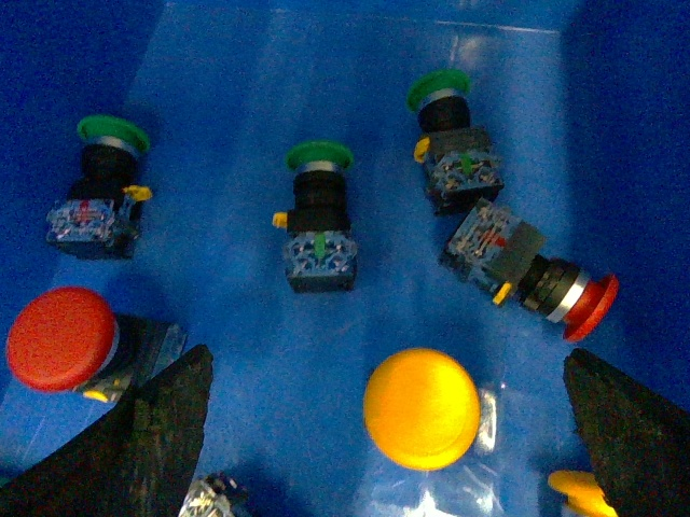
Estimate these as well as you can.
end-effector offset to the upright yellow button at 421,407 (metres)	right: 0.016, down: 0.043, forward: 0.023
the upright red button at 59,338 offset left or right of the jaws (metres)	left: 0.114
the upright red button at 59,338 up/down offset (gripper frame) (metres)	down: 0.032
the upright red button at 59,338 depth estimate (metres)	0.157
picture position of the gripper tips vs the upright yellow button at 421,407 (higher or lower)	higher
